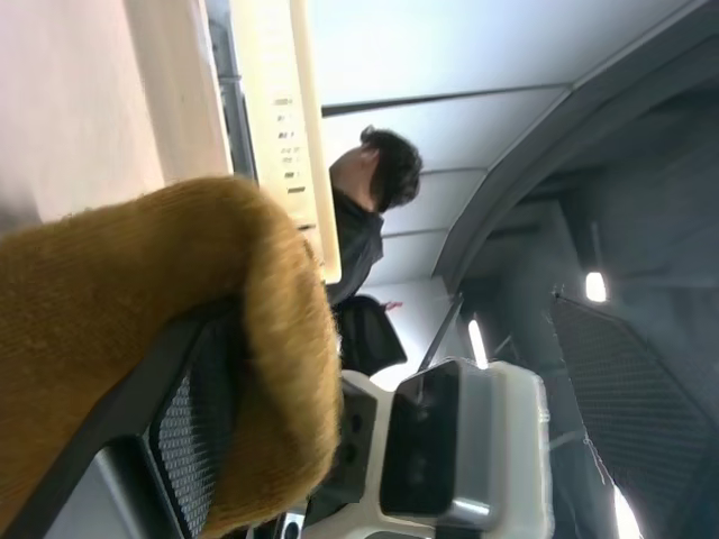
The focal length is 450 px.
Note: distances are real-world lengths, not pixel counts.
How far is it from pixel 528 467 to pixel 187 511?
0.082 meters

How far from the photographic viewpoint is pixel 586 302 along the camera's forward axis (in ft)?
0.281

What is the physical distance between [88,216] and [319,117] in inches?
8.54

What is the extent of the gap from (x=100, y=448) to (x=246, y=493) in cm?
3.7

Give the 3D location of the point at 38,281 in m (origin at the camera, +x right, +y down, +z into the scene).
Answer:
(-0.059, 0.002, 0.080)

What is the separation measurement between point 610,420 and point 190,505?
0.233 ft

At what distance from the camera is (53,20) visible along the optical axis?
0.561 feet

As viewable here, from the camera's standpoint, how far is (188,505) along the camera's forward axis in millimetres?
67

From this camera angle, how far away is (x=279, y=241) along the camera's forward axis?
8.1 cm

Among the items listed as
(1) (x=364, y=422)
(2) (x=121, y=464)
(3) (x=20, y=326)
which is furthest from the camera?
(1) (x=364, y=422)

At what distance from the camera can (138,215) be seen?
8.2cm

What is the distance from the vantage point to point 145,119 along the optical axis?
27.0 centimetres

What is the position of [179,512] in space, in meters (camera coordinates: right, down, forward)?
(-0.027, 0.035, 0.065)

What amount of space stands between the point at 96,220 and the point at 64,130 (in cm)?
11.4

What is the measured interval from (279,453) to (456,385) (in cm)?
5.7

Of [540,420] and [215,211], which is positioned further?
[540,420]

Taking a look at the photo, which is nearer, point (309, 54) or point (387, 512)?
point (387, 512)

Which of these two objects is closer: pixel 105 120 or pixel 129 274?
pixel 129 274

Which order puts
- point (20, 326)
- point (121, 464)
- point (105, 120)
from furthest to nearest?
point (105, 120) > point (20, 326) > point (121, 464)

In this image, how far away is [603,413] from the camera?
7.9 centimetres

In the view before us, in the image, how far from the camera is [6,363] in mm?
81

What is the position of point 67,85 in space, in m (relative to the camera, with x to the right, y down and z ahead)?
(-0.118, -0.075, 0.175)

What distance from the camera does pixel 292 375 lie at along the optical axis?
0.080m
